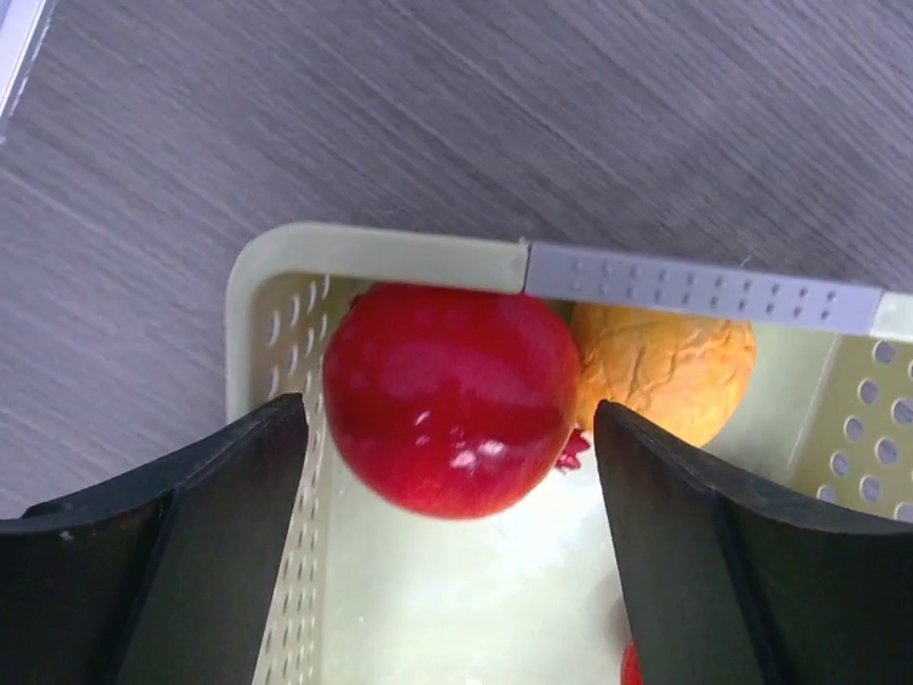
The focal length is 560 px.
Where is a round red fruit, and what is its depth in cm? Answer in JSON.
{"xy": [451, 384], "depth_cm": 13.6}
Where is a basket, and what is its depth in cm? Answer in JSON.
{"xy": [391, 595], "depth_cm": 25.4}
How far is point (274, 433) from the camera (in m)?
0.123
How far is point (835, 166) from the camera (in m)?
0.189
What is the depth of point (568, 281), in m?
0.121
